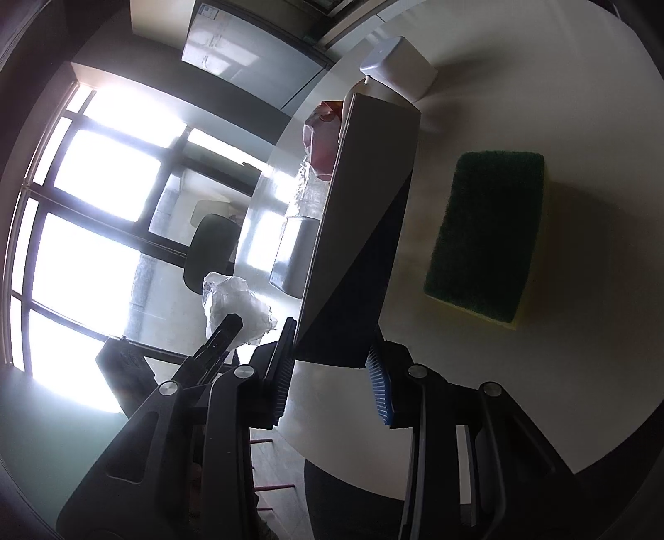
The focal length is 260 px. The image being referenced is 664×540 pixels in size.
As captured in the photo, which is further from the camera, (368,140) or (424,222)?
(424,222)

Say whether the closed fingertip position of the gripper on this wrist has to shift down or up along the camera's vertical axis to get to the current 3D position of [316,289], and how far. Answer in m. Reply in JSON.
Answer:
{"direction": "up", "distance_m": 0.026}

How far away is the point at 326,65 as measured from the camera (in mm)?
1034

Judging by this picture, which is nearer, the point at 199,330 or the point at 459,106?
the point at 459,106

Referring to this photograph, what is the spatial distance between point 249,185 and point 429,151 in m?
2.053

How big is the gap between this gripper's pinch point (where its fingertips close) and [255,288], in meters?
0.293

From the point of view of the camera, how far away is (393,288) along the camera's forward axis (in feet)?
0.608

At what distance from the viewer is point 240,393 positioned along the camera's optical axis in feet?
0.226

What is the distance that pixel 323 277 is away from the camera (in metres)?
0.096

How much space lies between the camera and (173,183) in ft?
5.947

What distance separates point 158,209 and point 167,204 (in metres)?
0.120

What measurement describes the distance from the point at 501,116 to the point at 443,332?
17.1 centimetres

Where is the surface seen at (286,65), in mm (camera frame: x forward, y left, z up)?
(1041, 231, 1032)

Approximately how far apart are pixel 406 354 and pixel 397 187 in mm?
65

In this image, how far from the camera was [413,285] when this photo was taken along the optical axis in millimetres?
172

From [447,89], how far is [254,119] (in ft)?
5.277

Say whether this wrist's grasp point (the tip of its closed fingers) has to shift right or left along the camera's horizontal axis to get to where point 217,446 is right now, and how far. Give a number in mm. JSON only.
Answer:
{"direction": "left", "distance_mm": 28}

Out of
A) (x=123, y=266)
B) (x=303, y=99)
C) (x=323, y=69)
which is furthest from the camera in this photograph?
(x=123, y=266)

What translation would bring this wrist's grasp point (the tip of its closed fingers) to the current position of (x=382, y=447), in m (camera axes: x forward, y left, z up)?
(0.009, -0.034, -0.090)

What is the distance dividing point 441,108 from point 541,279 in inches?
7.40

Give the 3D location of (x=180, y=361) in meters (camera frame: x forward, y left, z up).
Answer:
(1.733, 1.240, -0.822)

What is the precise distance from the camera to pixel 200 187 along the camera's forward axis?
205.4 centimetres

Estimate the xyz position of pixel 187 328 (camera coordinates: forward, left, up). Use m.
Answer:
(2.436, 1.576, -0.735)

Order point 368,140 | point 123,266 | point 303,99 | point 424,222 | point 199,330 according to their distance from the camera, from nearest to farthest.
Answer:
point 368,140 < point 424,222 < point 303,99 < point 123,266 < point 199,330

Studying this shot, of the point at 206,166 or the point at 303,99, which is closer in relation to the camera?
the point at 303,99

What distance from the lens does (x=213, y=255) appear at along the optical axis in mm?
1435

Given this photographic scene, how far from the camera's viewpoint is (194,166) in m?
1.728
